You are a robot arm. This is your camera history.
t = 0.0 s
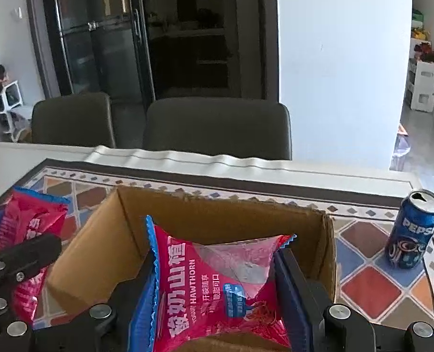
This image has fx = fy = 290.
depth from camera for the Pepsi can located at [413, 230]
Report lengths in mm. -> roughly 313 millimetres
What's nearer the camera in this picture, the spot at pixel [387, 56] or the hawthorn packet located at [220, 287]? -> the hawthorn packet located at [220, 287]
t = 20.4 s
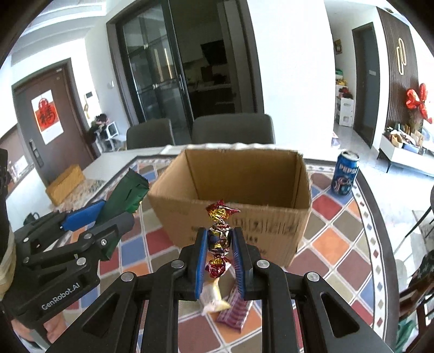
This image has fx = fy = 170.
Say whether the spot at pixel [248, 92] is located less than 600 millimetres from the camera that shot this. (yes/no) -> no
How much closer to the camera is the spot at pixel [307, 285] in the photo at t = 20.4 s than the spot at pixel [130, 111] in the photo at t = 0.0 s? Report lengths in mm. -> 1689 millimetres
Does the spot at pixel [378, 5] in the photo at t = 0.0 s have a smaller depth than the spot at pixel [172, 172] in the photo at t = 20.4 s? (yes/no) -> no
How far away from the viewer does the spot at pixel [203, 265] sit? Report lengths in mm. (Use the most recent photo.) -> roughly 81 millimetres
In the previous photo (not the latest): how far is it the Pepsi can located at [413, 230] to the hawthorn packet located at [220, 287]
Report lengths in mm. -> roughly 332 millimetres
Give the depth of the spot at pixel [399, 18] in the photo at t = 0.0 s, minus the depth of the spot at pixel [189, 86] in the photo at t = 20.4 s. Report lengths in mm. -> -2241 millimetres
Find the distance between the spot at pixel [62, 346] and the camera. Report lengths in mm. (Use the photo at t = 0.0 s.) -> roughly 62 millimetres
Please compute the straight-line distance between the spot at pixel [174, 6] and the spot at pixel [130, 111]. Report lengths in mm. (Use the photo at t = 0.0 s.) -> roughly 1684 millimetres
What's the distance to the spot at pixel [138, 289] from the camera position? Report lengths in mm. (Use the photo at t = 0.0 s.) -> roughly 85 millimetres
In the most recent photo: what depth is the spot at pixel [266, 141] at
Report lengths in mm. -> roughly 647 millimetres
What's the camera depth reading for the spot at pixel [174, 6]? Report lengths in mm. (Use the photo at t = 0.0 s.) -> roughly 2700 millimetres
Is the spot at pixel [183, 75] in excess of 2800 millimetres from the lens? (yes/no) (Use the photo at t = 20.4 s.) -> no
